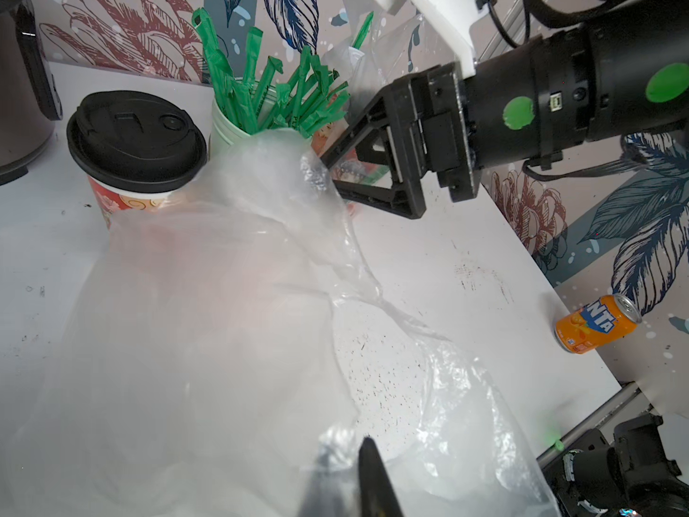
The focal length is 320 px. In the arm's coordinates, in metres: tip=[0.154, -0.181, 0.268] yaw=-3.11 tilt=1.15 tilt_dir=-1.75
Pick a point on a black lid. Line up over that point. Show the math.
Black lid: pixel (135, 141)
Spot straight below the gripper: (228, 500)
Gap right in the picture ≈ -0.124 m
Gap up in the picture ≈ 0.185 m
Picture right, in the arm's axes = (cos(yaw), sin(yaw)) = (cos(-3.11), sin(-3.11)) = (-1.000, -0.032)
Picture up, in the arm's axes = (-sin(yaw), cos(yaw)) = (0.032, -1.000)
Move = gap right × picture right + gap up × picture up = -0.124 × (-1.000, -0.032) + 0.185 × (0.032, -1.000) = (0.130, -0.181) m
Target = tip + move = (0.154, -0.181) + (0.130, -0.181) = (0.284, -0.362) m
Length of the move = √(0.130² + (-0.181)²) = 0.223 m
Lined up to begin with (within 0.02 m)? 0.223 ≥ 0.02, so no
